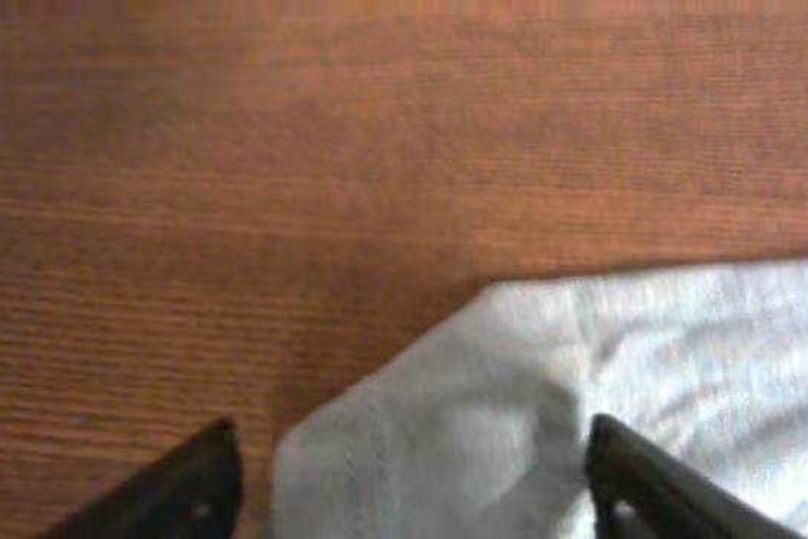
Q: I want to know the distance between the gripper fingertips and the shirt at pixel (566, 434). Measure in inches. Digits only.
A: 1.3
